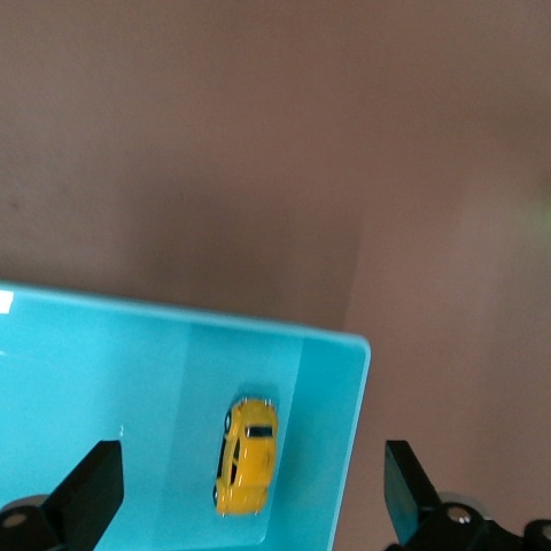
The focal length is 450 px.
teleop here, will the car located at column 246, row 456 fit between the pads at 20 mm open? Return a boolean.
False

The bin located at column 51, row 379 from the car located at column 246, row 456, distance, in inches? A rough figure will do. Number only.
7

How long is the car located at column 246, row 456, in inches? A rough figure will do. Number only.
4

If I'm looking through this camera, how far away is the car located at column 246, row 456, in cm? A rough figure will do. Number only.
38

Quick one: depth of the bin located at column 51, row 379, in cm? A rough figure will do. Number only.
35

